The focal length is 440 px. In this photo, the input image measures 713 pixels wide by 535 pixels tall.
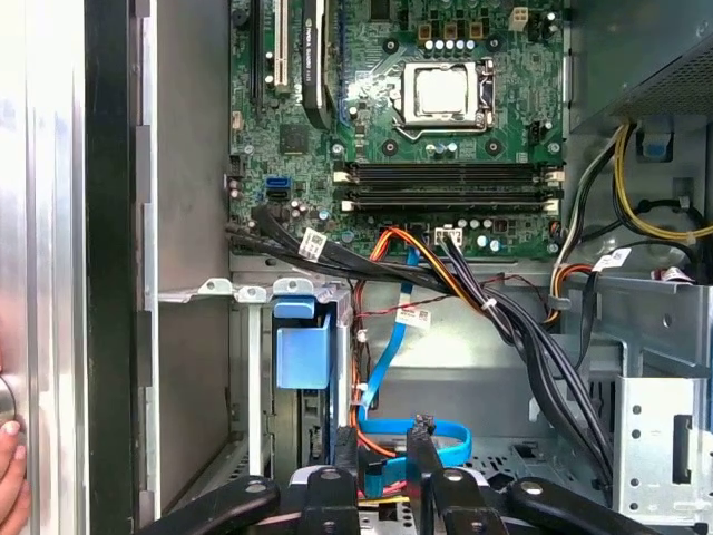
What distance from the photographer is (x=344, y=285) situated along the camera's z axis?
0.921 feet

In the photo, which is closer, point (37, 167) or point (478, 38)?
point (478, 38)

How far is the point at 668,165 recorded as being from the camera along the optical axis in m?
0.321

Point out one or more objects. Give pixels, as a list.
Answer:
- blue ribbon cable (384, 429)

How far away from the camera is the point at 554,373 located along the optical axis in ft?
0.808

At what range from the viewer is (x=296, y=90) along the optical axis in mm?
325

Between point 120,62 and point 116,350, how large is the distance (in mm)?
114

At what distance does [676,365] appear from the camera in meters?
0.192

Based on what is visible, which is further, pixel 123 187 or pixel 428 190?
pixel 428 190

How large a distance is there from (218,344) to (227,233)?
0.082m

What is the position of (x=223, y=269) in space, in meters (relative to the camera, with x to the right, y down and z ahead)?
(-0.097, -0.003, 0.326)

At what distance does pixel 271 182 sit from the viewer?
322mm

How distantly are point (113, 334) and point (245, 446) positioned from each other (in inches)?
6.48

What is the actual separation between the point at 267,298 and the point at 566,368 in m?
0.166

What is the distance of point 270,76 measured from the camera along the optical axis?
319 millimetres

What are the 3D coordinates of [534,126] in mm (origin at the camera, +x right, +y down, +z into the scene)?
(125, -103, 307)

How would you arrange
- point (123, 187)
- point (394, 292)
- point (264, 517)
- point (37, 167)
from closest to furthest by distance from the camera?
point (264, 517) < point (123, 187) < point (394, 292) < point (37, 167)

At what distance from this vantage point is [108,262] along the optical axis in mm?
175
